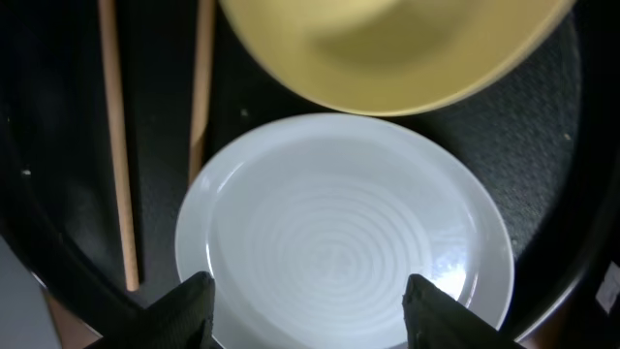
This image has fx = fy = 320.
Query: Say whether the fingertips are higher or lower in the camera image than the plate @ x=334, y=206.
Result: lower
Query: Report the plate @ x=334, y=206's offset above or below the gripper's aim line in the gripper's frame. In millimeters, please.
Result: down: 22mm
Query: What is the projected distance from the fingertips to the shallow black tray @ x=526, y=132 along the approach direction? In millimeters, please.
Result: around 74mm
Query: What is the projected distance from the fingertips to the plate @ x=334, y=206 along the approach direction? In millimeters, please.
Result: around 85mm
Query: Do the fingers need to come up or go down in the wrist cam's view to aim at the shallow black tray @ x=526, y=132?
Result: up
